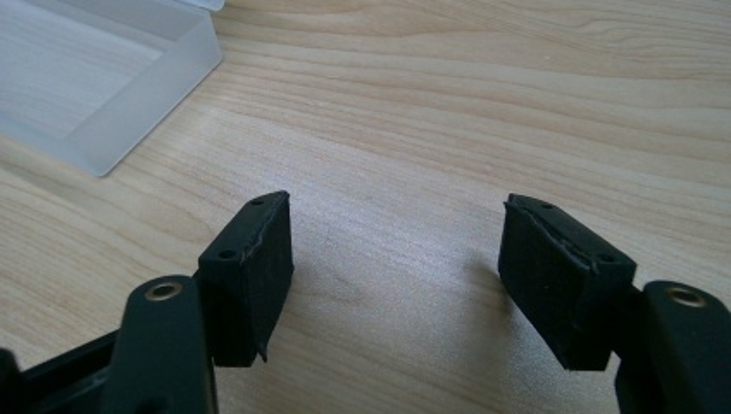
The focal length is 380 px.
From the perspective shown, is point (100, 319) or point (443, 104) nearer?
point (100, 319)

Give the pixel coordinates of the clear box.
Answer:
(95, 85)

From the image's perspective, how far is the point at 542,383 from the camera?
95 mm

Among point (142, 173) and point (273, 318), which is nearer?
point (273, 318)

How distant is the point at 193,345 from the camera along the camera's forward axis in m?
0.051

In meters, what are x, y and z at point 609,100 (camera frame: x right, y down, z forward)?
(0.096, -0.041, 0.146)

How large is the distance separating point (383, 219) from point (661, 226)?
8.8 cm

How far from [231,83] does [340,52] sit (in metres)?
0.047

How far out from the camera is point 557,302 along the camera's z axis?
0.234ft

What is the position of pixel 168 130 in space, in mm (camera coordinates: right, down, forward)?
(-72, -28, 136)

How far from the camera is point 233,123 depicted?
138 mm

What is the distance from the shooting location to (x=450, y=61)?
0.513 feet

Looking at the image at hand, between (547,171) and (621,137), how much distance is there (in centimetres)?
3.5

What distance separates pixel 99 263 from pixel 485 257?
115 mm

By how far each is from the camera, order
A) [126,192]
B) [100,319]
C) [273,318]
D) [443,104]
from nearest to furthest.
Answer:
[273,318], [100,319], [126,192], [443,104]

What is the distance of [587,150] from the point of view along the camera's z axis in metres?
0.133

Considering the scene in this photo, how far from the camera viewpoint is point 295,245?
0.114 m

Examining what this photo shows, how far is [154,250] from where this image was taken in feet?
0.369
